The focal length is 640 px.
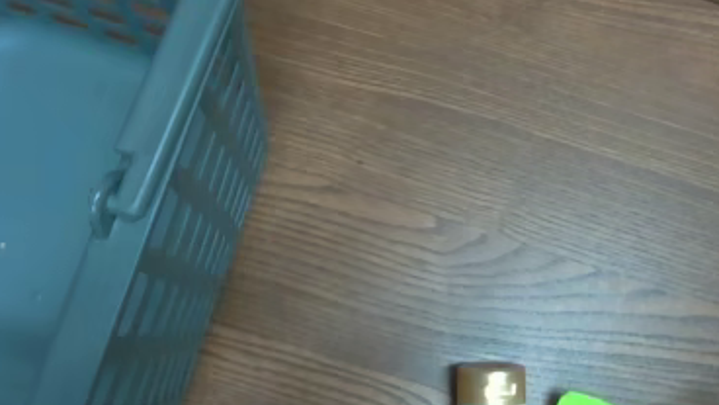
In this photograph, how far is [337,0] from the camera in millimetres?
522

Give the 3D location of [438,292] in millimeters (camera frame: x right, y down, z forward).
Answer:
(60, 67, 466)

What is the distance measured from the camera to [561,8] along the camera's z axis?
1.695 ft

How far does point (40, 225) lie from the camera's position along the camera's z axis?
48.9 centimetres

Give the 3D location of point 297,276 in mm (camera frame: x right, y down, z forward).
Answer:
(-43, 55, 473)

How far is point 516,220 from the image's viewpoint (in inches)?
18.77

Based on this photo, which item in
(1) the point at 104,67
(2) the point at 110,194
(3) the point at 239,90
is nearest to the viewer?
(2) the point at 110,194

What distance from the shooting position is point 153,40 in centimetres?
48.8

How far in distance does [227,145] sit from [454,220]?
19.0 centimetres

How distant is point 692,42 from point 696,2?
0.121ft

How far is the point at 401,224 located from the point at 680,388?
0.813ft

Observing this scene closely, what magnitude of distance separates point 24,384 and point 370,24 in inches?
14.09

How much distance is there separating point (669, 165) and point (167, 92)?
39.8 cm

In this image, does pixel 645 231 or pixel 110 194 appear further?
pixel 645 231

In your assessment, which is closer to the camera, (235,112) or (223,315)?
(235,112)

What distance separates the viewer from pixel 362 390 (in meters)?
0.45

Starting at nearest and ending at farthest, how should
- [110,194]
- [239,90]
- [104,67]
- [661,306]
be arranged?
[110,194] → [239,90] → [661,306] → [104,67]

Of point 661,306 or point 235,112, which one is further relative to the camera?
point 661,306

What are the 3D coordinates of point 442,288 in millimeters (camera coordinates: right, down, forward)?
(63, 64, 467)

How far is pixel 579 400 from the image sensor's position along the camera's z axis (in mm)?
425

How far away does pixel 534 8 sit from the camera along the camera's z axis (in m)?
0.52

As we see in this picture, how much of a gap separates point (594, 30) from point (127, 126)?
0.41 meters

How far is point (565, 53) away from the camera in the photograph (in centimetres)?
50.7
